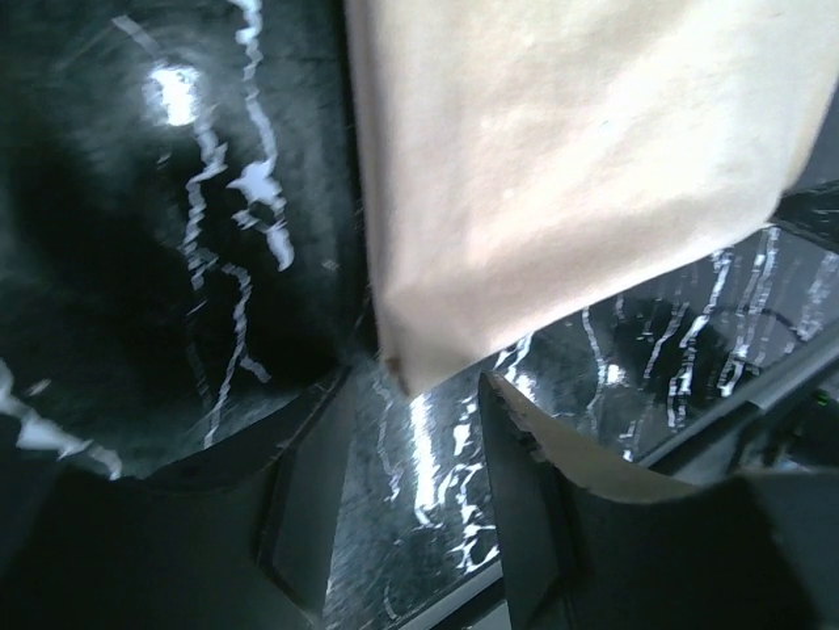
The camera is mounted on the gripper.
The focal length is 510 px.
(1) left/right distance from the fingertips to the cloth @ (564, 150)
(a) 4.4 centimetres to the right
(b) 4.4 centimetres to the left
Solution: a
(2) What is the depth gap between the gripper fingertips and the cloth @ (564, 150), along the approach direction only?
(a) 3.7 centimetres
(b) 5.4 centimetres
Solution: b
